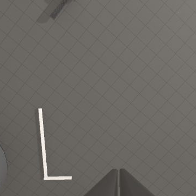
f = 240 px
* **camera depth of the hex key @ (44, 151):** 22.5 cm
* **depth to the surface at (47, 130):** 22.3 cm
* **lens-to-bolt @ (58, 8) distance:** 19.1 cm
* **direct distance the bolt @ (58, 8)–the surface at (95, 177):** 15.3 cm
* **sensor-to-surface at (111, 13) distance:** 19.6 cm
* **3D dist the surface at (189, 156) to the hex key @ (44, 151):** 13.5 cm
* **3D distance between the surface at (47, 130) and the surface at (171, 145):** 11.5 cm
